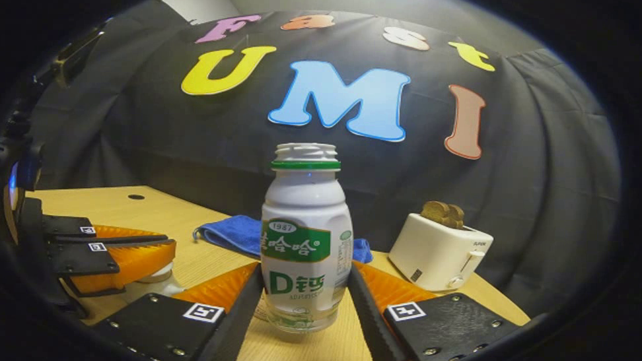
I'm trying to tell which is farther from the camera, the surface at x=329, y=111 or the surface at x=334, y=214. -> The surface at x=329, y=111
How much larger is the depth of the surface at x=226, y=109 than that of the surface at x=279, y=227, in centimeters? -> Around 40.4 centimeters
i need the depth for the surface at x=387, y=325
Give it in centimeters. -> Around 6.0 centimeters
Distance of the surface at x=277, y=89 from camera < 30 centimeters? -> No
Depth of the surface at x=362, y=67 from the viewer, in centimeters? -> Around 47.1 centimeters
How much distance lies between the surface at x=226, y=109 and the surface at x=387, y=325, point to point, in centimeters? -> Around 62.3 centimeters
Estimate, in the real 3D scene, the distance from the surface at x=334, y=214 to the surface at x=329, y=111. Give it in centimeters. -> Around 44.1 centimeters
